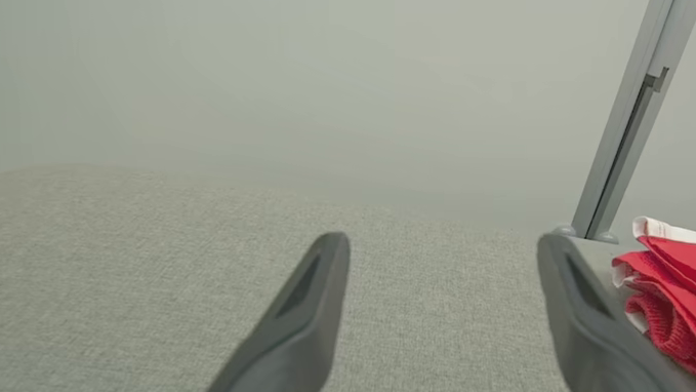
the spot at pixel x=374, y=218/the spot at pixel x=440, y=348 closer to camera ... the spot at pixel x=440, y=348
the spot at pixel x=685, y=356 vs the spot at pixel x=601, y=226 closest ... the spot at pixel x=685, y=356
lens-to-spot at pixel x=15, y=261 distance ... 347 millimetres
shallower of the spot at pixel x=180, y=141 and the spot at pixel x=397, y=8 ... the spot at pixel x=397, y=8
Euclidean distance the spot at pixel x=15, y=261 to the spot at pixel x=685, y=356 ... 409 millimetres
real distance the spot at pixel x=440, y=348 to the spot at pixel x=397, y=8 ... 508 millimetres
